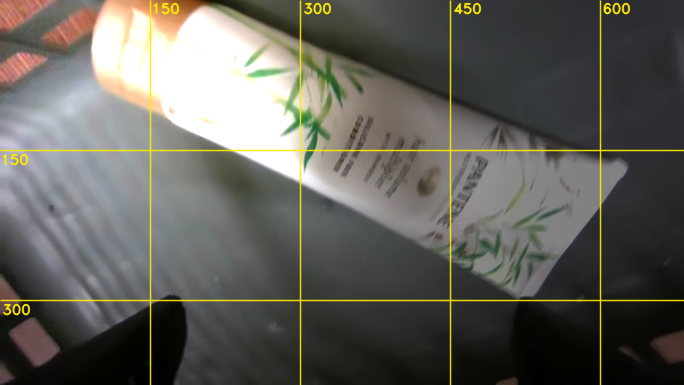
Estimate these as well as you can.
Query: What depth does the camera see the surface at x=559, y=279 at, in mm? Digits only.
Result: 175
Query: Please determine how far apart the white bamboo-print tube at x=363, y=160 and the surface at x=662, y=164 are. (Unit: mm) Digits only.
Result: 139
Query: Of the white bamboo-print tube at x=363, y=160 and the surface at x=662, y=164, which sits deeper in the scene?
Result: surface at x=662, y=164
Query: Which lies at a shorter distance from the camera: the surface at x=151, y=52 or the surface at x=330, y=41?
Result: surface at x=151, y=52
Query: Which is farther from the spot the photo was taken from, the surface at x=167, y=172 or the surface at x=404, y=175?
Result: surface at x=167, y=172
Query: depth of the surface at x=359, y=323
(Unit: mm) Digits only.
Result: 195
